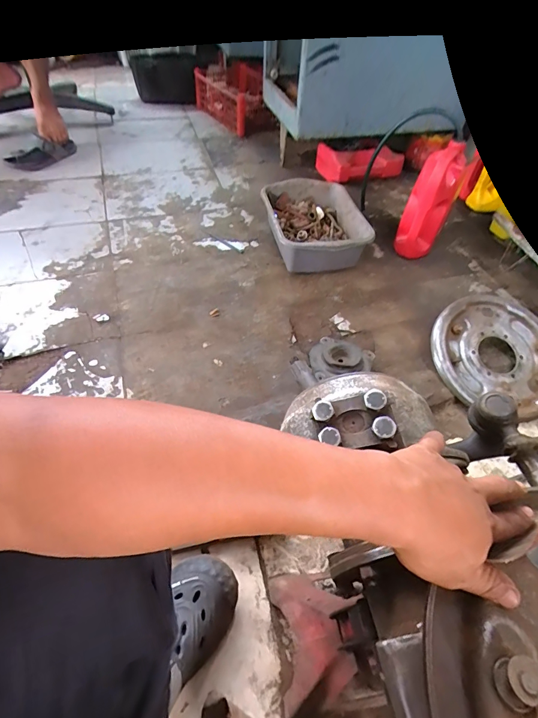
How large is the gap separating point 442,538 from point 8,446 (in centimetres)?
23.6

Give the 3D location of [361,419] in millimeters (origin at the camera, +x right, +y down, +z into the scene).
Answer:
(79, 51, 321)

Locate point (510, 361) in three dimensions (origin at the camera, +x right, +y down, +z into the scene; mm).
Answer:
(530, 6, 829)

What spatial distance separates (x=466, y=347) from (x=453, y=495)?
669mm

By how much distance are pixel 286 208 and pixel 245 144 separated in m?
0.390

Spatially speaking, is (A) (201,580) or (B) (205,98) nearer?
(A) (201,580)

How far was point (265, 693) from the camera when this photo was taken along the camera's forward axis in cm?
50.8

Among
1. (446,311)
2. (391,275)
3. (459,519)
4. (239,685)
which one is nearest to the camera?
(459,519)

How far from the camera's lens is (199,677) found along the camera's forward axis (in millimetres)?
517

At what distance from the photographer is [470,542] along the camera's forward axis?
238mm

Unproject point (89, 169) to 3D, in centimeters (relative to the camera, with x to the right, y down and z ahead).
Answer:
(-50.2, -53.0, 105.4)

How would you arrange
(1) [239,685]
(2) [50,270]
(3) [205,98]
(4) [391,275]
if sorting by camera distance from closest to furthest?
(1) [239,685] → (2) [50,270] → (4) [391,275] → (3) [205,98]

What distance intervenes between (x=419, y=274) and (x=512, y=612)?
904mm

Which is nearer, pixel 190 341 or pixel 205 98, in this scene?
pixel 190 341

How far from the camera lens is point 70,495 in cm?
16.8

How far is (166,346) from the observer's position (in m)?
0.846

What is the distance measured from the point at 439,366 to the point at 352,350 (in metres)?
0.190

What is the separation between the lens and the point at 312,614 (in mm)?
478

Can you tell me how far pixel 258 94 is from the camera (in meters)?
1.257

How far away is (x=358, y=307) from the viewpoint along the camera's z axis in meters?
0.934

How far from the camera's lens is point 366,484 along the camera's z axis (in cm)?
21.4

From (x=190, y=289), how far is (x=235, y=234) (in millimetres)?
243
